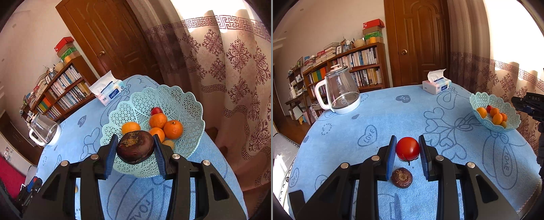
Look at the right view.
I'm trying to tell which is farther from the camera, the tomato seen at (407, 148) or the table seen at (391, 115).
table

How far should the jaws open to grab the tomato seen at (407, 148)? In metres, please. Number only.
0.027

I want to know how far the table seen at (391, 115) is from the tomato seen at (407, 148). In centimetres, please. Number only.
26.1

